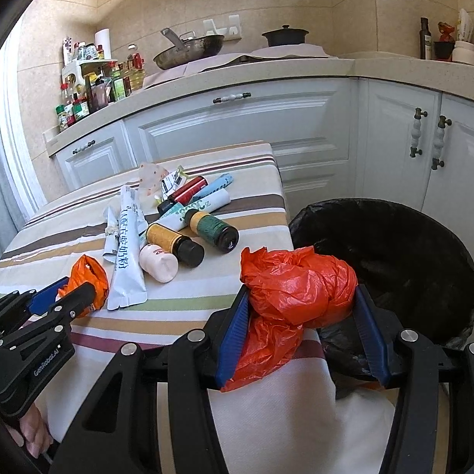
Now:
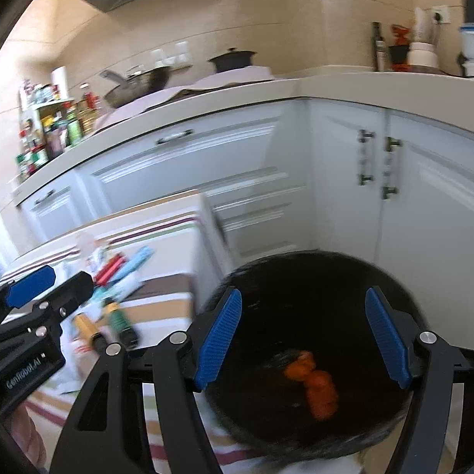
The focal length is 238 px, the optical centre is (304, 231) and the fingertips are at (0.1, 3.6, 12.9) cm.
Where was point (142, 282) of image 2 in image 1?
[229, 200]
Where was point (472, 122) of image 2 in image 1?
out of view
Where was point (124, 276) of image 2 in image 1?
[207, 195]
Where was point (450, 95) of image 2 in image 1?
out of view
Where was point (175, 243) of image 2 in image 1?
[257, 174]
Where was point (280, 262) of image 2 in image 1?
[349, 204]
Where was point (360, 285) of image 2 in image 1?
[417, 235]
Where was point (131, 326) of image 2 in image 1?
[230, 226]
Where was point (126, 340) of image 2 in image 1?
[225, 240]
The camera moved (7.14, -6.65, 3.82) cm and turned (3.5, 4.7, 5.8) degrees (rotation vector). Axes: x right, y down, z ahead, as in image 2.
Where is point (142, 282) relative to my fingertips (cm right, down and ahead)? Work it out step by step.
In image 1: (229, 200)
Lens distortion: too large to triangulate
Estimated depth ≈ 21.9 cm
Right of the camera ≈ -18.2 cm
Down from the camera ≈ 5.8 cm
From the fingertips = (right, down, depth) - fingertips = (-18.2, 5.8, 21.9) - (0.1, 3.6, 12.9) = (-18.3, 2.2, 9.0) cm
Between the fingers? no
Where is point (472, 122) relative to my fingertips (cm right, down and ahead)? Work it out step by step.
In image 1: out of view, so can't triangulate
Estimated depth ≈ 19.1 cm
Right of the camera ≈ 18.4 cm
Down from the camera ≈ -11.8 cm
From the fingertips = (right, down, depth) - fingertips = (18.4, -11.8, 19.1) - (0.1, 3.6, 12.9) = (18.3, -15.4, 6.2) cm
Between the fingers? no
